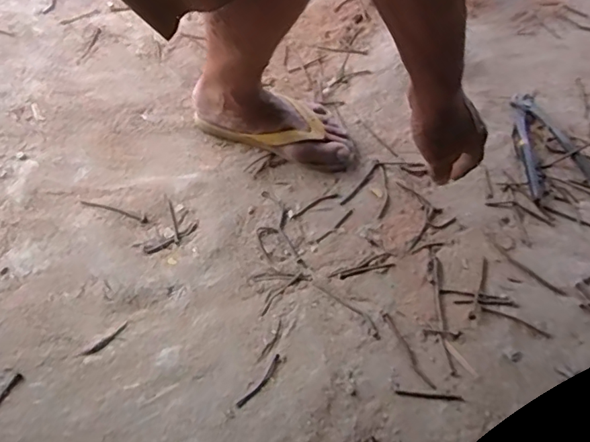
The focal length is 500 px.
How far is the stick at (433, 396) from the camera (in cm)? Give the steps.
Edge pixels: (394, 392), (463, 398)
Actual span: about 7.6 cm
Apparent span = sqrt((463 - 394)^2 + (398 - 392)^2) = 69 px
Depth = focal length * actual span / apparent span = 500 * 7.6 / 69 = 55.1 cm
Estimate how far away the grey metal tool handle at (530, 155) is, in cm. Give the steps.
Edge pixels: (517, 108), (537, 201)
Actual span: about 14.6 cm
Apparent span = sqrt((537 - 517)^2 + (201 - 108)^2) = 95 px
Depth = focal length * actual span / apparent span = 500 * 14.6 / 95 = 76.8 cm
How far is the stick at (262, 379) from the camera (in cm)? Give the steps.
Edge pixels: (280, 355), (237, 408)
Actual span: about 7.5 cm
Apparent span = sqrt((280 - 237)^2 + (408 - 355)^2) = 68 px
Depth = focal length * actual span / apparent span = 500 * 7.5 / 68 = 55.1 cm
